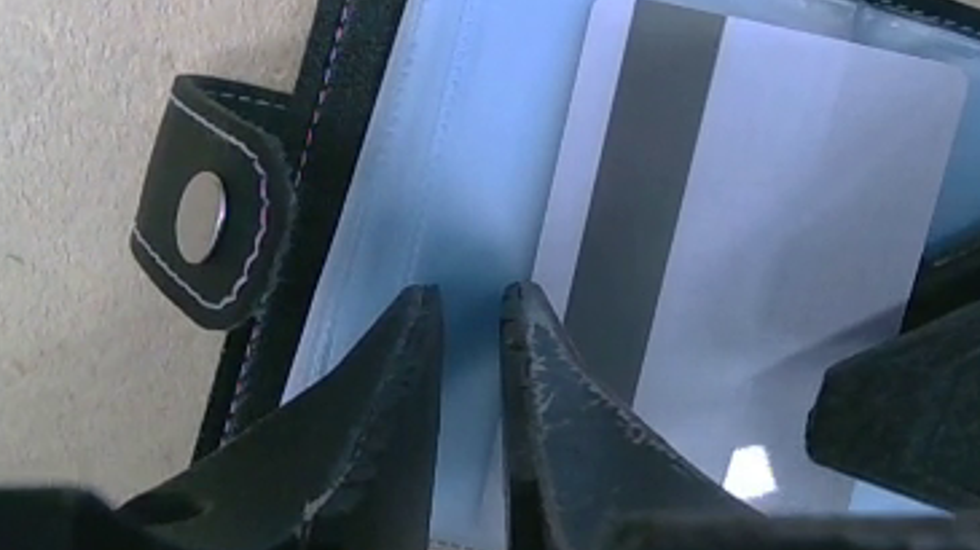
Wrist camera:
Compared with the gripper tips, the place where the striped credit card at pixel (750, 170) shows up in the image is higher.
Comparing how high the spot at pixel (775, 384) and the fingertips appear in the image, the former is lower.
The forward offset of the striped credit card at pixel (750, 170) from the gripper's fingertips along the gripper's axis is 1.6 cm.
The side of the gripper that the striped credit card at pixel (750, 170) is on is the right.
